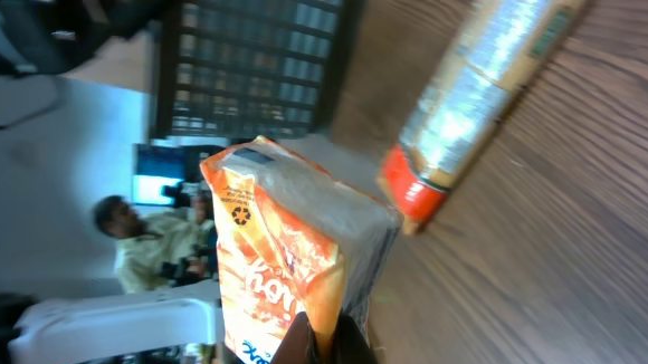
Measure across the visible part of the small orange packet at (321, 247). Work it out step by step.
Real size: about 5.4 cm
Endpoints: (219, 261), (393, 238)
Size in pixels = sqrt((393 - 219)^2 + (261 - 238)^2) = 176 px
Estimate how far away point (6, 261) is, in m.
2.989
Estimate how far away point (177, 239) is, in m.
1.972
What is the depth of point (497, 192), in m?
0.287
